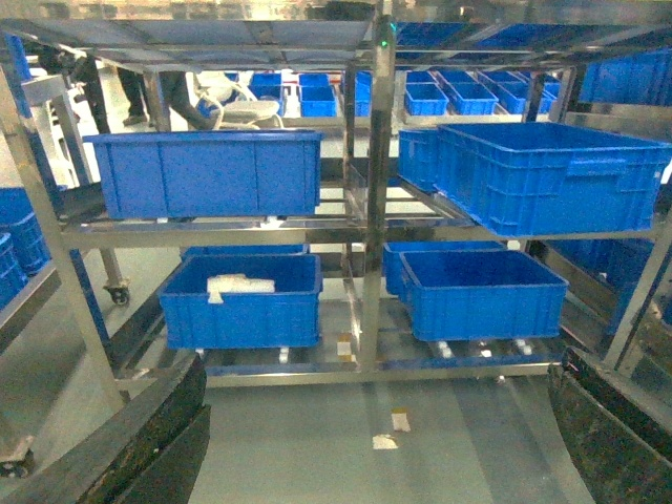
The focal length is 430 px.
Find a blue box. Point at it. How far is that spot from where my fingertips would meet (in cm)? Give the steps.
Where the fingertips would meet: pixel (384, 358), depth ~ 10.0 cm
Blue box: pixel (190, 173), depth ~ 87.8 cm
Ahead = object depth - fingertip depth = 87.8 - 10.0 = 77.8 cm
Right of the fingertips ~ -33.3 cm
Down from the fingertips ~ -20.7 cm
Total distance = sqrt(ahead**2 + right**2 + down**2) = sqrt(77.8**2 + (-33.3)**2 + (-20.7)**2) = 87.1 cm
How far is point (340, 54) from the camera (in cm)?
104.9
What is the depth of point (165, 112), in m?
1.409
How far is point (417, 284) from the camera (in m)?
1.177
